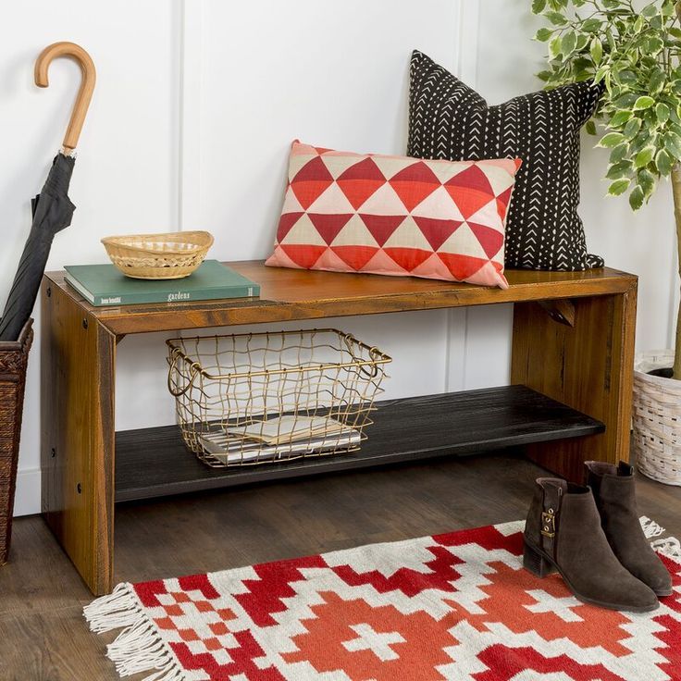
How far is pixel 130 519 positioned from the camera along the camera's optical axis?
2.36 meters

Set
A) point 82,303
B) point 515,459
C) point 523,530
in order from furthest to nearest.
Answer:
point 515,459, point 523,530, point 82,303

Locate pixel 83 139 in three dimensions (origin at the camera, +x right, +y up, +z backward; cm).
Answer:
(-57, 45, -230)

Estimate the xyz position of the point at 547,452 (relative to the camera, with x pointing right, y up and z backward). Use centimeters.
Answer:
(56, -30, -277)

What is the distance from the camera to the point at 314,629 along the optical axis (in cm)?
188

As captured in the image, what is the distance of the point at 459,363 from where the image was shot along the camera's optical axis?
9.26ft

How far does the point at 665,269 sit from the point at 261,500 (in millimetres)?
1478

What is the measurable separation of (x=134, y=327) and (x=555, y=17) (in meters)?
1.36

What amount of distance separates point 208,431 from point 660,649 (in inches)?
42.2

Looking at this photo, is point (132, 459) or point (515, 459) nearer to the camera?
point (132, 459)

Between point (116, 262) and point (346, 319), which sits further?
point (346, 319)

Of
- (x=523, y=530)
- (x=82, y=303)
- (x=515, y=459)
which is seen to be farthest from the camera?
(x=515, y=459)

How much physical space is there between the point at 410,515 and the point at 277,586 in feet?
1.60

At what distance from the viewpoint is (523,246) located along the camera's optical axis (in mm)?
2488

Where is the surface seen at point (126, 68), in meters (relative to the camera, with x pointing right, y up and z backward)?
(-0.48, 0.61, -2.30)

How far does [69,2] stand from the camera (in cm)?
221

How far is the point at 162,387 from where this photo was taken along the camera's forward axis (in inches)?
97.9

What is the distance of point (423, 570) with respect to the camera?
2.13m

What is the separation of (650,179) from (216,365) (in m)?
1.14

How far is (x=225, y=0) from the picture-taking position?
236cm

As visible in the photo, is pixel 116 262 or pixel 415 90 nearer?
pixel 116 262

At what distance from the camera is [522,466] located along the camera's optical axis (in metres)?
2.78

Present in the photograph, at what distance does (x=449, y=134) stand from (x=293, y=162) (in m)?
0.39
